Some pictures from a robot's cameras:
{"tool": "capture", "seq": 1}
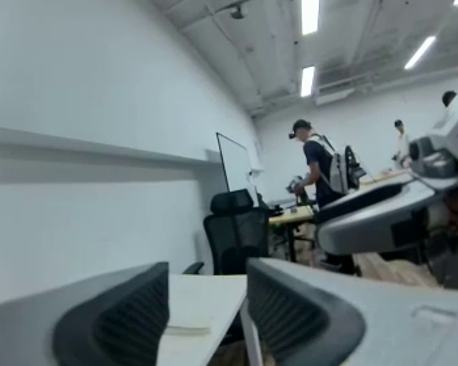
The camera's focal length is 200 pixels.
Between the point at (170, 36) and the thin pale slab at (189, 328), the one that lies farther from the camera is the point at (170, 36).
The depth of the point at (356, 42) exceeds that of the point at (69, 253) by 2.1 m.
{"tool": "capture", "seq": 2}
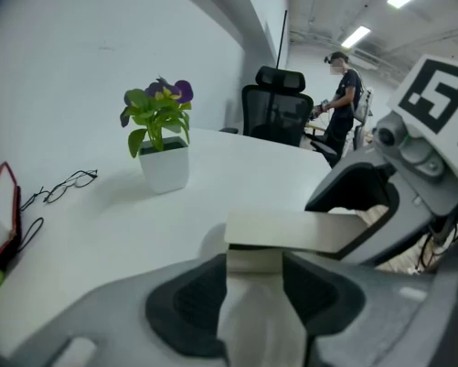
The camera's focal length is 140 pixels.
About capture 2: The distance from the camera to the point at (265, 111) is 0.9 m.
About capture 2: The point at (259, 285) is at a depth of 0.1 m.
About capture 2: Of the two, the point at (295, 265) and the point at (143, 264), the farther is the point at (143, 264).
